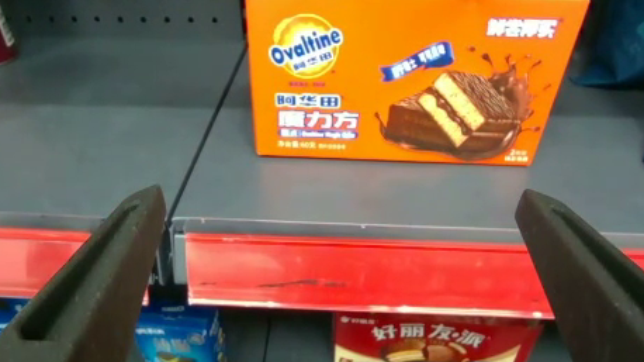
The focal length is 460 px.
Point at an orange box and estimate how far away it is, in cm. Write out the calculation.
Location: (416, 68)
Edge pixels: (250, 63), (563, 73)
Size in the image = √((563 - 250)² + (73 - 63)²) = 313 px
True size ≈ 18.1 cm
Depth = focal length · true size / size in the image = 460 · 18.1 / 313 = 26.6 cm
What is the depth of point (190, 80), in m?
0.403
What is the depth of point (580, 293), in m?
0.095
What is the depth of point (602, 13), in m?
0.469
